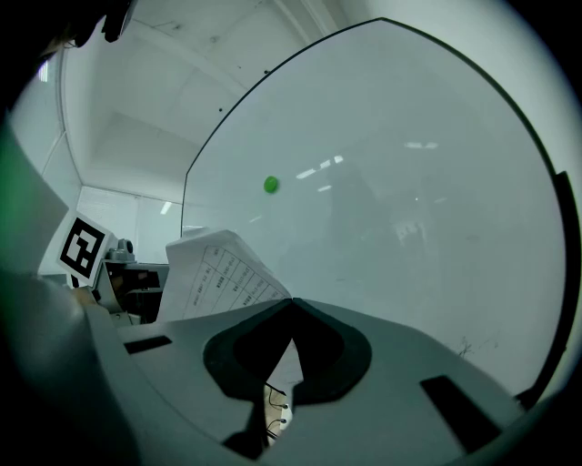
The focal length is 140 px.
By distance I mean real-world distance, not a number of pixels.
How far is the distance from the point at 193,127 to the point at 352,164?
355.8 cm

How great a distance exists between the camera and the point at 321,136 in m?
0.186

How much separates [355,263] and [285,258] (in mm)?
102

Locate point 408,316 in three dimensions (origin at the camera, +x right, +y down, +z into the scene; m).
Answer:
(0.122, 0.090, 0.104)

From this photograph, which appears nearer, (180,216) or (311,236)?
(311,236)

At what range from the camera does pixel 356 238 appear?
0.489 ft

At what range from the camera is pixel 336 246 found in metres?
0.162

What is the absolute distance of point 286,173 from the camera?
220 mm

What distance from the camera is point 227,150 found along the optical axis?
1.246 ft

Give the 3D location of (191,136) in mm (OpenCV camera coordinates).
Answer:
(-2231, -2102, 2272)

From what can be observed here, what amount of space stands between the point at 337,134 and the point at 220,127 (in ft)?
1.890

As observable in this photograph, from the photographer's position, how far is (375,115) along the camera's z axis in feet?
0.452

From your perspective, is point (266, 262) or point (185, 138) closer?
point (266, 262)

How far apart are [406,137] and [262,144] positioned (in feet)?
0.879

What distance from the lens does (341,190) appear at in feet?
0.538

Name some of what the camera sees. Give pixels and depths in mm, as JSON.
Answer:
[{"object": "green magnet", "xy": [270, 185], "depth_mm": 234}]

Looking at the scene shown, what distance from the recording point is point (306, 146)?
0.662 ft

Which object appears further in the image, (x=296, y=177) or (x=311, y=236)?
(x=296, y=177)
